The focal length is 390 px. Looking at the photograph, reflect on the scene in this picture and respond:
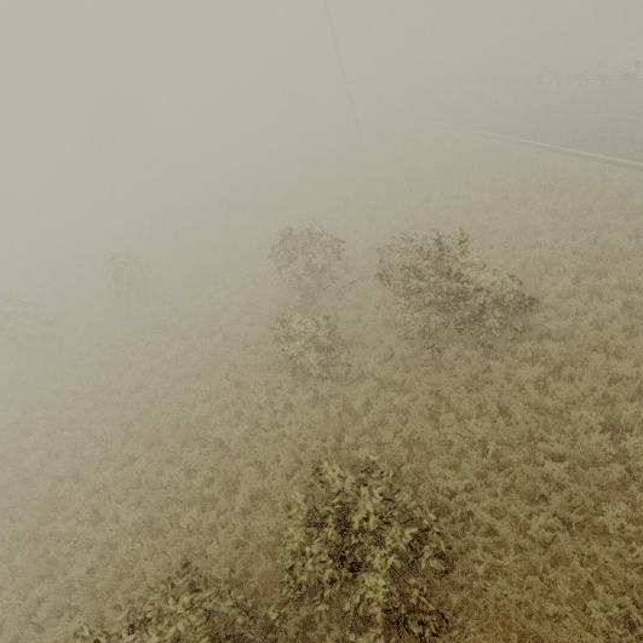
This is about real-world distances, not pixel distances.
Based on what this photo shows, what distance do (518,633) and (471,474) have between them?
8.93ft

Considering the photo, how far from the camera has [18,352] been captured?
70.5 feet

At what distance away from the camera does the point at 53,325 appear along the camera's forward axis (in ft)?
78.1

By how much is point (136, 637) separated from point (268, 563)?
3303mm

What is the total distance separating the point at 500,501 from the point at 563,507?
107 cm

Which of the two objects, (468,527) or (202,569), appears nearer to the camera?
(468,527)

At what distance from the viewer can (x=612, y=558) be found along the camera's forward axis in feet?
21.2

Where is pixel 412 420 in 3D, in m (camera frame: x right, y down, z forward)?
(2.28, 2.53, 9.63)

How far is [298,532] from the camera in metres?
5.81

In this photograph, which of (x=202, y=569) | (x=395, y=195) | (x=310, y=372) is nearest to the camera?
(x=202, y=569)

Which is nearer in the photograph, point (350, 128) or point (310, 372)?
point (310, 372)

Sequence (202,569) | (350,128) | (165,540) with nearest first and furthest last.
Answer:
(202,569) < (165,540) < (350,128)

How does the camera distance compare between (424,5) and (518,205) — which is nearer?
(518,205)

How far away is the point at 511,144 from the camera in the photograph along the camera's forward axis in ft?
75.6
